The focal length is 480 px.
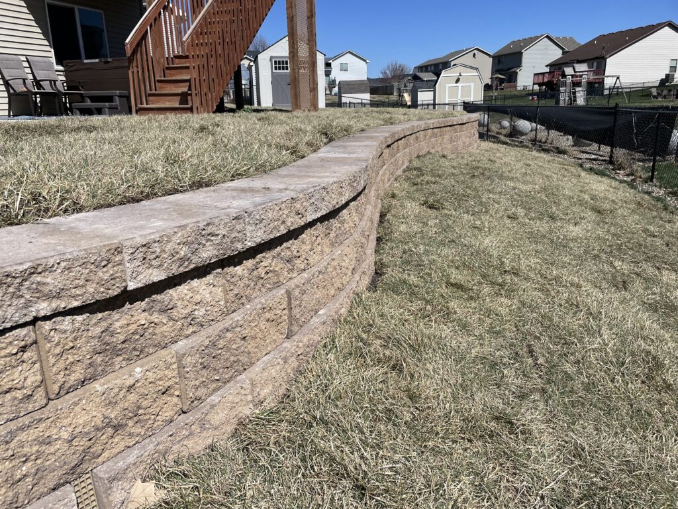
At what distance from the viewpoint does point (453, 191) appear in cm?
559

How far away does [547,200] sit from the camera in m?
5.77

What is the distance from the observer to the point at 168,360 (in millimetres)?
1572

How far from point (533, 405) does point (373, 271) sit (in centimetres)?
158

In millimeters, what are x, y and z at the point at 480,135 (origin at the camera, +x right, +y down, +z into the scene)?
(4211, -3541, 14438)

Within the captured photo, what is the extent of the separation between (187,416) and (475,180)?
5.34 meters

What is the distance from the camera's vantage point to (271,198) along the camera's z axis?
1.92 meters

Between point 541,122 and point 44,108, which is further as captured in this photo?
point 541,122

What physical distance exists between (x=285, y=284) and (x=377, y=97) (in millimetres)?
50551

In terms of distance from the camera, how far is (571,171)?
27.2 ft

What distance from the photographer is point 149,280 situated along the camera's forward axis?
1.44 metres

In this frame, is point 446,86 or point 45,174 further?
point 446,86

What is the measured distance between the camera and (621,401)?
2.22 meters

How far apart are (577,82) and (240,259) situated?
42.9 metres

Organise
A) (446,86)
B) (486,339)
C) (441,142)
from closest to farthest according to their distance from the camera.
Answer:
(486,339), (441,142), (446,86)

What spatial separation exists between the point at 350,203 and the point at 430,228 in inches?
67.5

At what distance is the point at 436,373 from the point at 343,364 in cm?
44

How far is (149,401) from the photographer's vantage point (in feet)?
5.08

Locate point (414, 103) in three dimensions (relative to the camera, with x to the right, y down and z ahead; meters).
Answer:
(4.38, -8.74, 27.98)

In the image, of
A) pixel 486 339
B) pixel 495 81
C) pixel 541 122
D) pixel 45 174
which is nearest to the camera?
pixel 45 174

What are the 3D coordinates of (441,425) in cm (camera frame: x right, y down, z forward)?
(42, 70, 197)

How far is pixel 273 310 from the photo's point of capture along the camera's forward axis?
1997 mm

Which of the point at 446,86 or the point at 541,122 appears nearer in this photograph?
the point at 541,122
